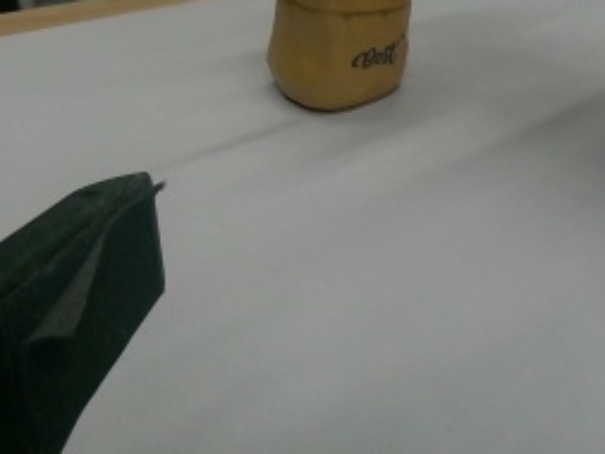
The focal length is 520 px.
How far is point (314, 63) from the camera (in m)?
0.281
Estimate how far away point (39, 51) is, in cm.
33.4
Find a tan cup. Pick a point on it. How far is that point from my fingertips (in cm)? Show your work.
Where the fingertips would meet: pixel (406, 196), depth: about 11.2 cm
Tan cup: pixel (338, 41), depth: about 27.2 cm
Forward = object depth - fingertip depth = 27.2 - 11.2 = 16.0 cm
Right of the fingertips: about -2.2 cm
Down from the fingertips: about -7.4 cm
Straight-line distance = sqrt(forward^2 + right^2 + down^2) = sqrt(16.0^2 + (-2.2)^2 + (-7.4)^2) = 17.8 cm
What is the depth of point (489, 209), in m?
0.244
